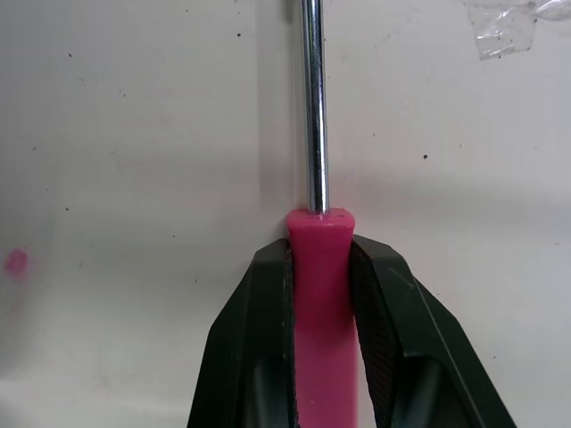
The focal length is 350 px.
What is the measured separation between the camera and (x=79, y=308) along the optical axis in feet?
0.35

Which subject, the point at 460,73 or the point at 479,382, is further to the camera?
the point at 460,73

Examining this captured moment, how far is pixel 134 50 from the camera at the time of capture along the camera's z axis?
0.09 meters

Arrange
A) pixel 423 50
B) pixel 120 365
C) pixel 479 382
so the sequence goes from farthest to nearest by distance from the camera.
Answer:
pixel 120 365
pixel 423 50
pixel 479 382

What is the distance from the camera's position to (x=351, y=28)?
0.289ft

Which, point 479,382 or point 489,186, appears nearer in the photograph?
point 479,382

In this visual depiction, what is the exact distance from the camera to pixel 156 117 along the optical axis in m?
0.09

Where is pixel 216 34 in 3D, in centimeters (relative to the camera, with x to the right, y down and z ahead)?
(-2.0, -4.7, 8.9)

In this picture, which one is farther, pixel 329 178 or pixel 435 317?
pixel 329 178

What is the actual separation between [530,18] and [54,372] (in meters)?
0.17

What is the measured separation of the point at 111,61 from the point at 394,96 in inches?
2.98

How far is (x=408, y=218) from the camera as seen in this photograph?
3.96 inches

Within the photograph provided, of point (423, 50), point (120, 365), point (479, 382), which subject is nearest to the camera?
point (479, 382)

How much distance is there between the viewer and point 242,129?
9.4cm

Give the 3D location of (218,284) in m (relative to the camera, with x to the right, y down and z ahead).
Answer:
(-0.022, 0.020, 0.105)

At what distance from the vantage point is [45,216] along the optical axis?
10.0cm

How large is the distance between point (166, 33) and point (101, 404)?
11.7 centimetres

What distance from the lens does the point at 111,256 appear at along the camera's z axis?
4.03 inches

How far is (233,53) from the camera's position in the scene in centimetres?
8.9

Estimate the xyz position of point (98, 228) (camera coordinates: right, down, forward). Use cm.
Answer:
(-5.6, 0.3, 10.1)

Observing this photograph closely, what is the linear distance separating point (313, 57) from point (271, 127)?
2.0 centimetres

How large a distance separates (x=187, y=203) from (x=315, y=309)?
1.80 inches

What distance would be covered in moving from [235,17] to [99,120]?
0.150 feet
